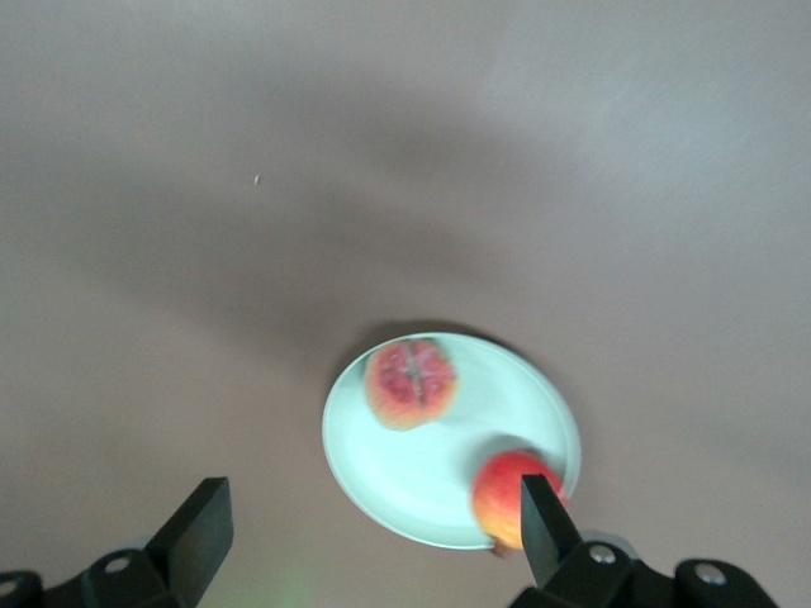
forward end effector travel left to the fruit seen at (412, 385): 0.22m
fingers to the plate seen at (409, 478) forward along the tool axis: 0.30m
lateral correction for the fruit seen at (412, 385): right
